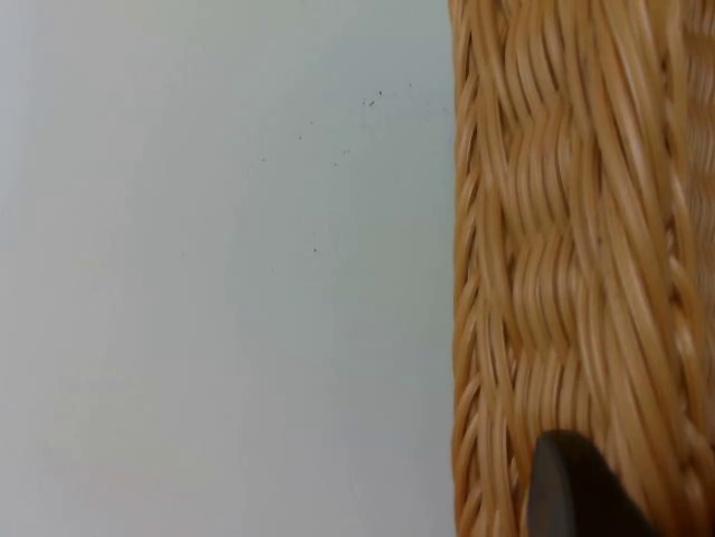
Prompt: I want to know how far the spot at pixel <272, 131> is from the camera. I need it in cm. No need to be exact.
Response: 26

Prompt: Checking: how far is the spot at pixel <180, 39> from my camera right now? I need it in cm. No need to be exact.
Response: 24

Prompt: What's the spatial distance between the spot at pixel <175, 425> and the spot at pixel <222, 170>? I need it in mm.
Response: 90

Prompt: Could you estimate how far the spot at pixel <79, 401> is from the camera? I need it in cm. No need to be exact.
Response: 21

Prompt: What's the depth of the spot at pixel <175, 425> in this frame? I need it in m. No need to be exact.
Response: 0.23

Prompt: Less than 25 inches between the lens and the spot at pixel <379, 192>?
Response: Yes

